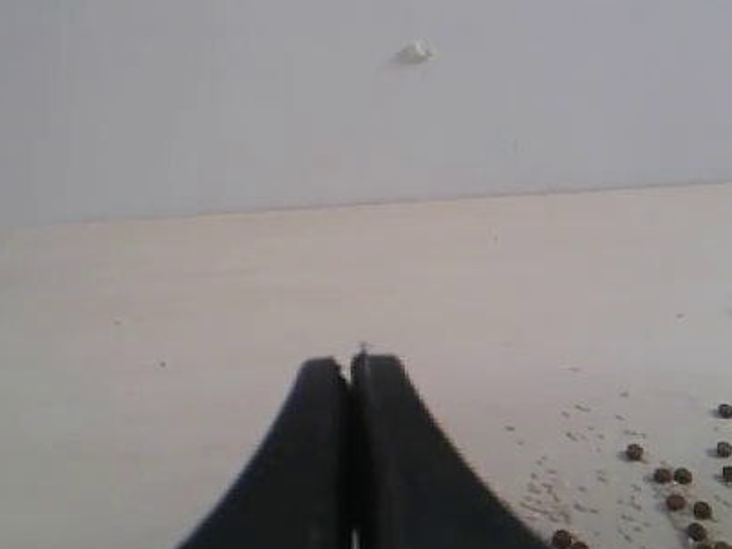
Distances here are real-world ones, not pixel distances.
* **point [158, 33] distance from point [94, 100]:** 2.8 inches
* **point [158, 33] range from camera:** 24.9 inches
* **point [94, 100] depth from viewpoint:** 25.8 inches
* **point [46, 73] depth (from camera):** 25.1 inches
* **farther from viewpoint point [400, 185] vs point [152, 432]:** Point [400, 185]
